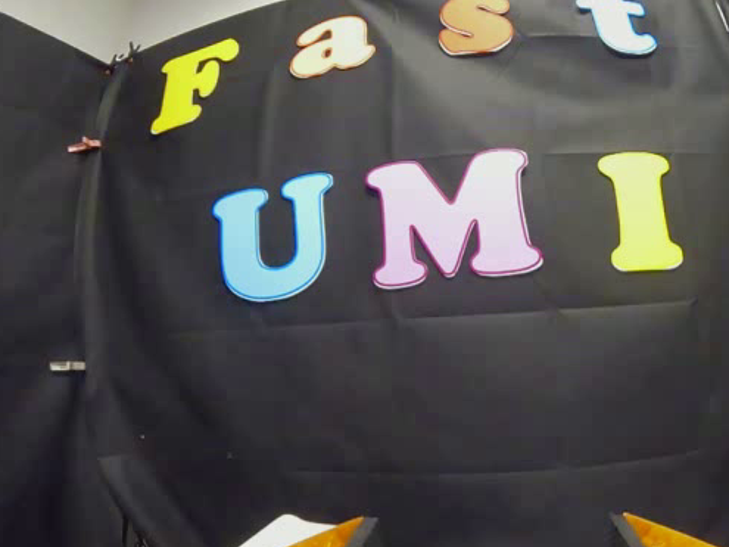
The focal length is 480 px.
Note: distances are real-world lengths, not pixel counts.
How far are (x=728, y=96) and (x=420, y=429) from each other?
1.20 metres

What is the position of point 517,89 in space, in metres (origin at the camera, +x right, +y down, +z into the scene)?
(0.336, -0.522, 1.052)

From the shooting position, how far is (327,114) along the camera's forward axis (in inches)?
46.03

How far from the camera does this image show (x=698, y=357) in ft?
2.67

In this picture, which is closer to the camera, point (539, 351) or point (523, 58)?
point (539, 351)

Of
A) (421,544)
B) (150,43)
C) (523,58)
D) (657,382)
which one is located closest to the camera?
(657,382)

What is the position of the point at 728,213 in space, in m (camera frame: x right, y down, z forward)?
(0.785, -0.183, 0.843)

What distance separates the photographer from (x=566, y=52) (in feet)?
3.44

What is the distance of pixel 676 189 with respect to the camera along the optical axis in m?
0.89

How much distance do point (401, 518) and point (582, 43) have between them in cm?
141.3

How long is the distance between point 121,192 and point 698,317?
155.5 cm

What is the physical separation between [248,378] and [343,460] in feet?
1.01

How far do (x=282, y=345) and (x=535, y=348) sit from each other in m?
0.55

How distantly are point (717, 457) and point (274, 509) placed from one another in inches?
41.53

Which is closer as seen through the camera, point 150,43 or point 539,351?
point 539,351

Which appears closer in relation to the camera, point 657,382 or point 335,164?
point 657,382

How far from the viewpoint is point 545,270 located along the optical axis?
3.055ft

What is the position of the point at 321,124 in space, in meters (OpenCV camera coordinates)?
(-0.125, -0.425, 1.165)

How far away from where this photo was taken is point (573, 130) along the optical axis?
0.99 meters

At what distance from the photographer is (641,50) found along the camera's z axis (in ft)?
3.27

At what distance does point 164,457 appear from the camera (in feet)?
3.70

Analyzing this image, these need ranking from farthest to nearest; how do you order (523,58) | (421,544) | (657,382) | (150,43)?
1. (150,43)
2. (523,58)
3. (421,544)
4. (657,382)

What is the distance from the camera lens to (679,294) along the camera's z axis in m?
0.85
